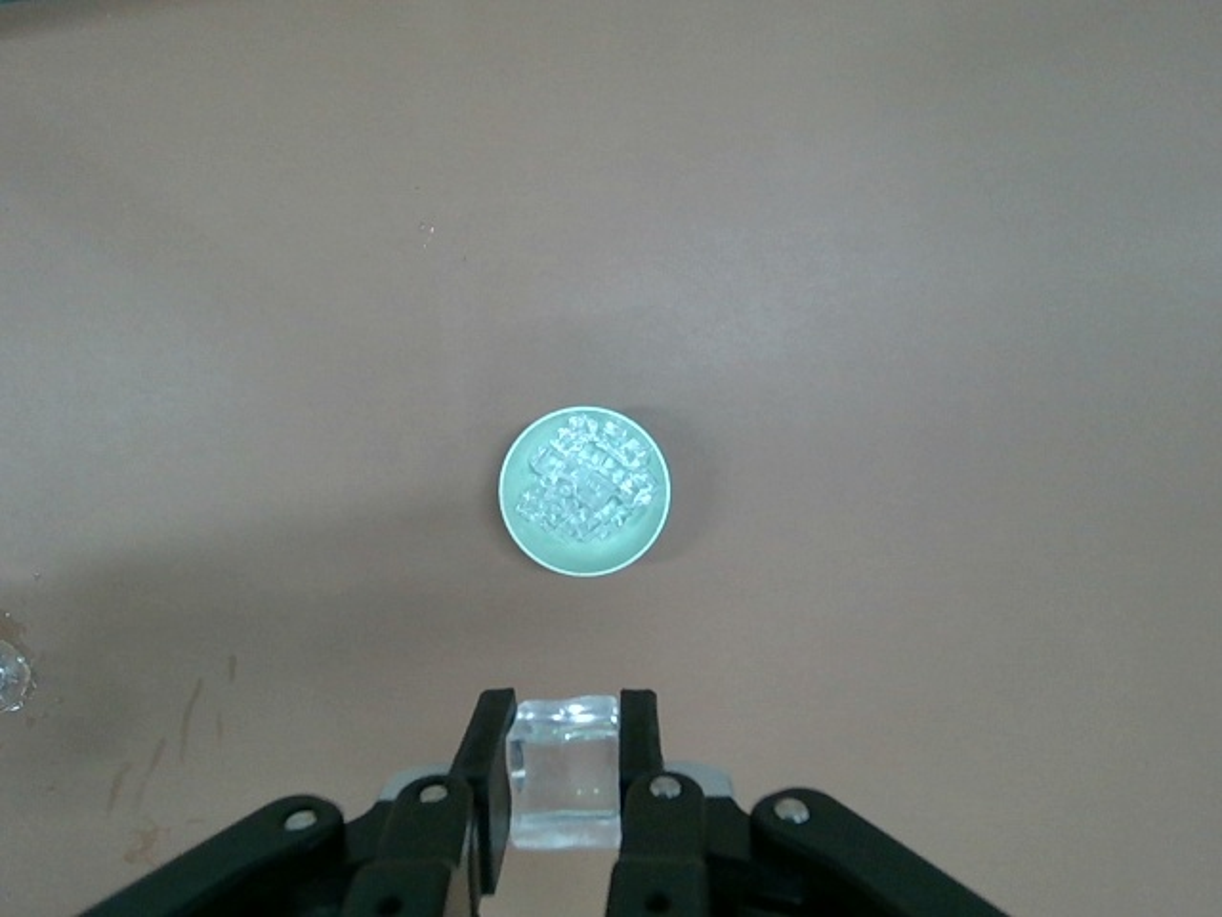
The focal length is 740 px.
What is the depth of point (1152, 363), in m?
0.62
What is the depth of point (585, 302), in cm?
61.5
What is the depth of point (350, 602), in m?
0.64
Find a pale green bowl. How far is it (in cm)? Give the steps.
Pixel: (596, 558)
Edge pixels: (499, 491), (669, 491)
Size in pixels = 669 − 499 = 170 px
Actual size ≈ 13.4 cm
Distance from the camera = focal length × actual size ÷ size in pixels = 740 × 13.4 ÷ 170 = 58.3 cm
